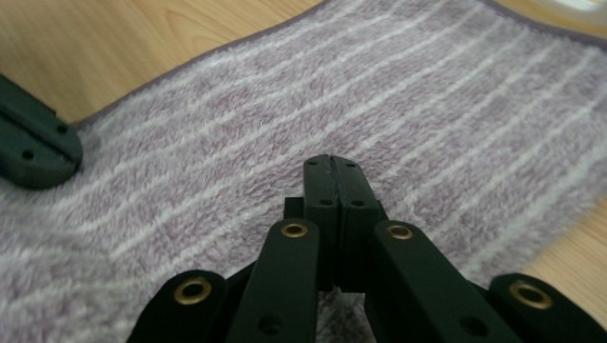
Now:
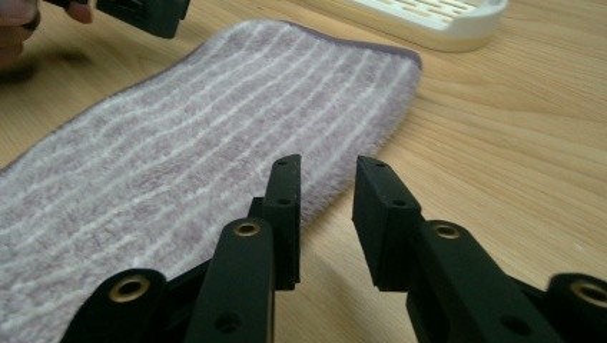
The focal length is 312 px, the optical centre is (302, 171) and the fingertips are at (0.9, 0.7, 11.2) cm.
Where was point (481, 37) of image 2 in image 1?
out of view
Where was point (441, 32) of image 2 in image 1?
[589, 12]
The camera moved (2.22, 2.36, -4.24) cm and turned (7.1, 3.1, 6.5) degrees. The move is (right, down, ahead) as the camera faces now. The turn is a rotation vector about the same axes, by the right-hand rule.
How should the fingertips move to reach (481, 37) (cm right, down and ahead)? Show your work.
Same point in image 1: out of view, so can't triangulate
Depth by eye ≈ 21.1 cm
Right of the camera = (x - centre x) * depth / focal length = (481 - 302) * 21.1 / 312 = 12.1 cm
Down from the camera = (y - centre y) * depth / focal length = (37 - 171) * 21.1 / 312 = -9.1 cm
Offset = (right, down, depth) - fingertips = (12.1, -9.1, 21.1) - (0.9, 0.7, 11.2) = (11.2, -9.8, 9.9) cm
Would the fingertips close on that exact spot? no
